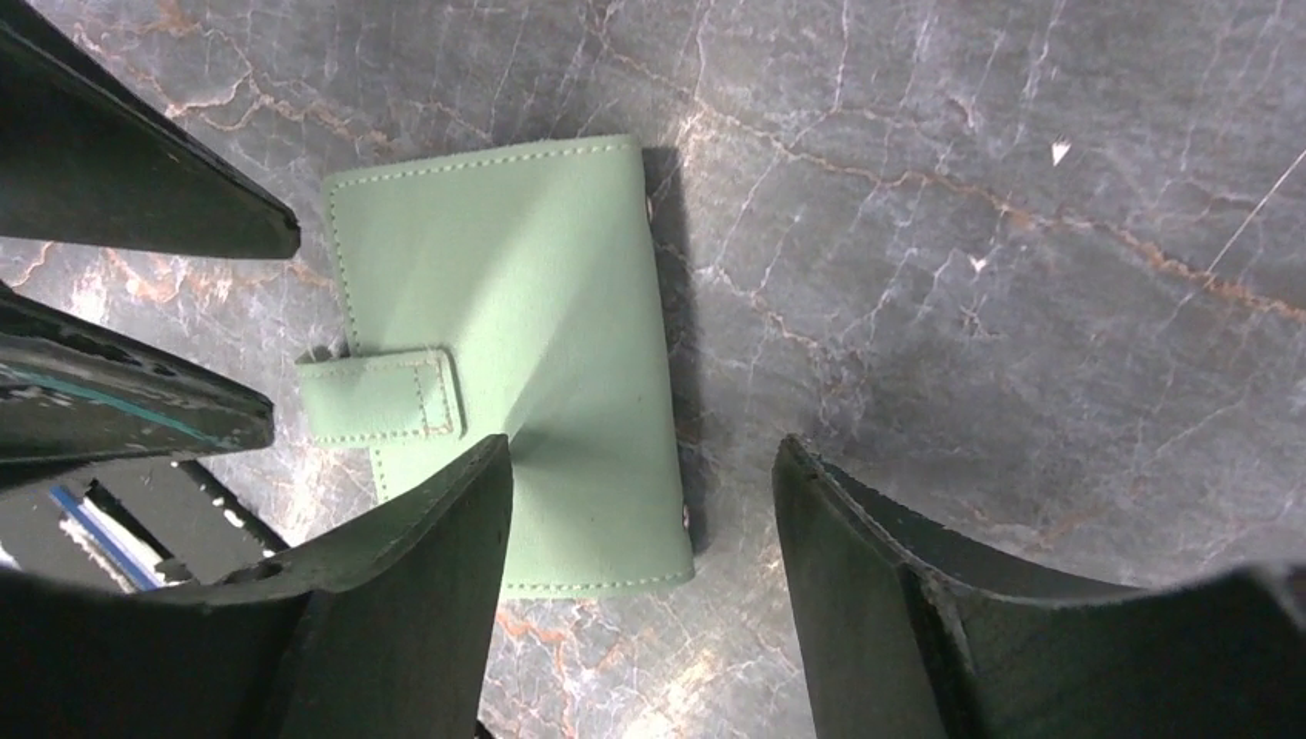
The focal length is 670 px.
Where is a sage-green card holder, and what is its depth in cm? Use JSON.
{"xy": [496, 276], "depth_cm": 14.5}
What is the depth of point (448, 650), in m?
0.100
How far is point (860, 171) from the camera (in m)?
0.137
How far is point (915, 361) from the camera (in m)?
0.140
